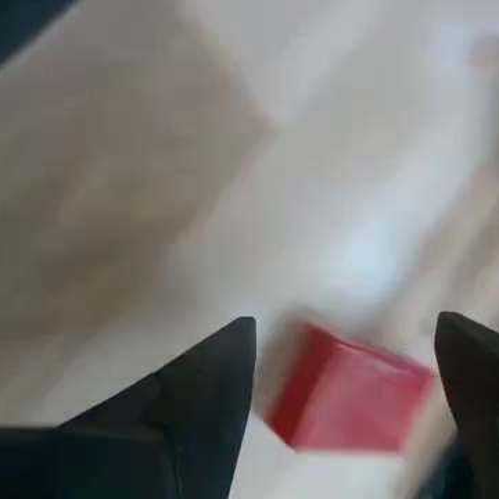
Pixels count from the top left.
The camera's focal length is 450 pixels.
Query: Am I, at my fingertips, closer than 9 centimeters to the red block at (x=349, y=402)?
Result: Yes
